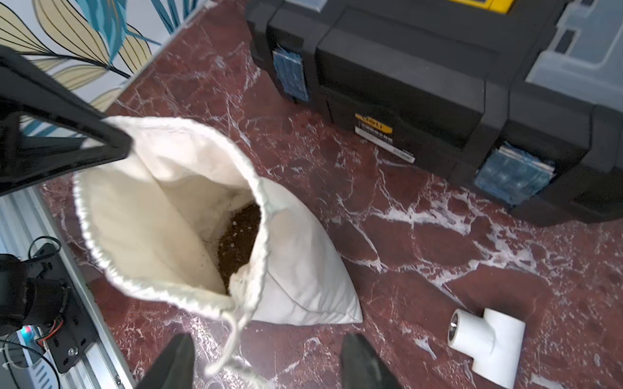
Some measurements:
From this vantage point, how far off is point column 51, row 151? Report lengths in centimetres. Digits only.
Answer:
17.2
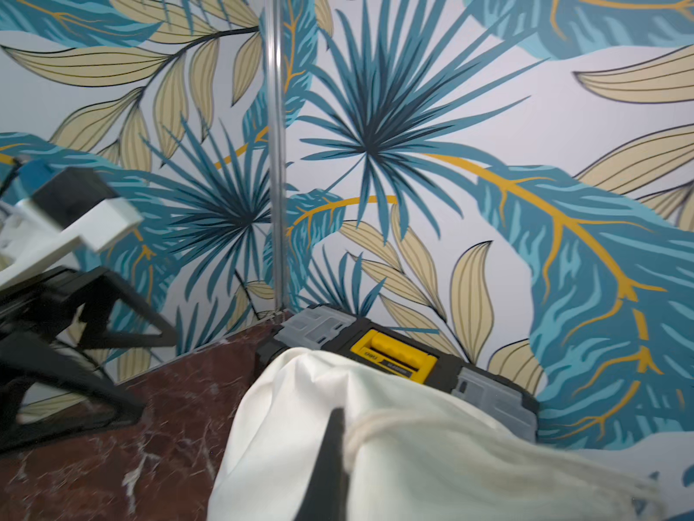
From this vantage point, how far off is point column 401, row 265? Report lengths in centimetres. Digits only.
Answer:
62.9
